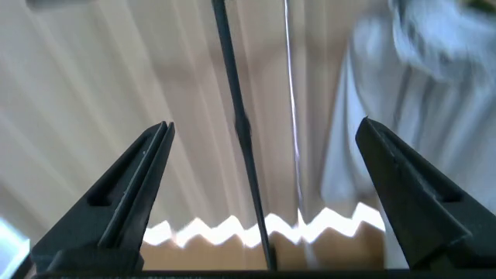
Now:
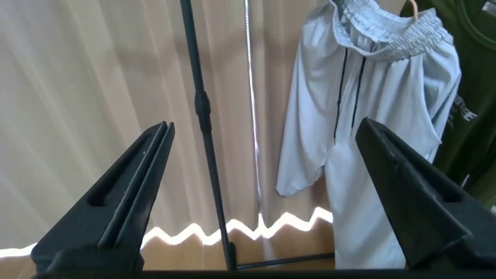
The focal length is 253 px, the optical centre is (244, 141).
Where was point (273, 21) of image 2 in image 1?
[316, 20]
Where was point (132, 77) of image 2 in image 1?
[169, 89]
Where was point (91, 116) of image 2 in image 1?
[132, 128]
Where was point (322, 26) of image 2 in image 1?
[377, 29]
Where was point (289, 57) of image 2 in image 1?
[333, 58]
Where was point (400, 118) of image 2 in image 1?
[483, 144]
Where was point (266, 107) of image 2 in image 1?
[307, 112]
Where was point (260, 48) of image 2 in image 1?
[300, 51]
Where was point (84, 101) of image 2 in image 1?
[125, 114]
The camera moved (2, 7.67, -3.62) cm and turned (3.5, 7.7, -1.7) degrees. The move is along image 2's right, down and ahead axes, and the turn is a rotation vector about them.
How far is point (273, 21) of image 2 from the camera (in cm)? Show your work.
In image 1: (316, 20)
Lens distortion: small
With the camera's turn undone = (316, 20) rotated by (-3.5, -7.7, 1.7) degrees = (282, 43)
Parallax in y = 43 - 21 = 22 px
Pixels from centre = 43 - 141 = -98 px
Depth = (focal length * move down - pixels from centre * move ahead) / parallax = (253 * 7.67 - (-98) * (-3.62)) / 22 = (1940.51 - 354.76) / 22 = 1585.75 / 22 = 72.1 cm
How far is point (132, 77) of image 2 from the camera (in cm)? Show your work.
In image 1: (169, 89)
Lens distortion: small
With the camera's turn undone = (169, 89) rotated by (-3.5, -7.7, 1.7) degrees = (133, 100)
Parallax in y = 100 - 77 = 23 px
Pixels from centre = 100 - 141 = -41 px
Depth = (focal length * move down - pixels from centre * move ahead) / parallax = (253 * 7.67 - (-41) * (-3.62)) / 23 = (1940.51 - 148.42) / 23 = 1792.09 / 23 = 77.9 cm
